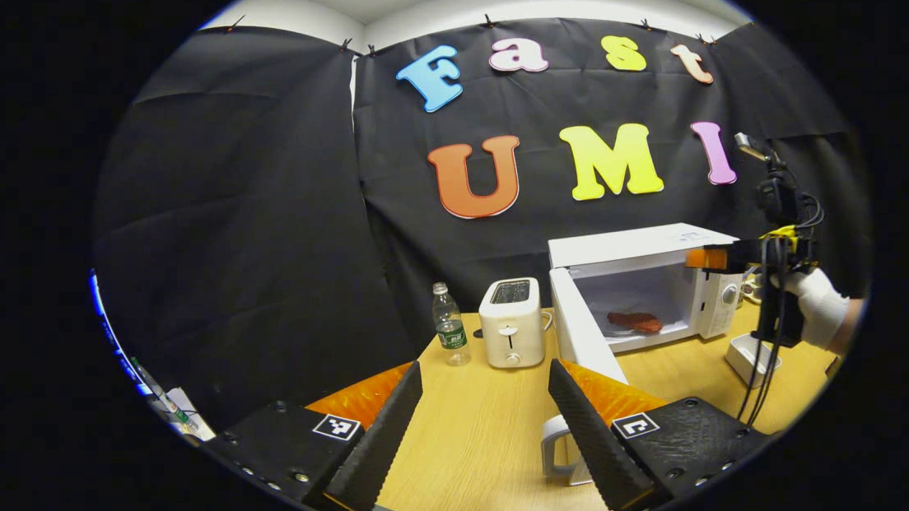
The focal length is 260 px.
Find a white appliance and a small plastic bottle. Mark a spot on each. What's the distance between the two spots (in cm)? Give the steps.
White appliance: pixel (510, 308), depth ≈ 47.2 cm
Small plastic bottle: pixel (444, 308), depth ≈ 50.0 cm
Gap across the image ≈ 12.7 cm
Depth gap = 50.0 - 47.2 = 2.8 cm
Straight-line distance = √(gap across the image² + depth gap²) = √(12.7² + 2.8²) = 13.0 cm
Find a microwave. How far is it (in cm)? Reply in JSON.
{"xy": [641, 288], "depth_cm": 59.8}
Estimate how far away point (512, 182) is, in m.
0.813
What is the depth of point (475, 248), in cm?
84.4
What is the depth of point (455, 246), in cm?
84.4
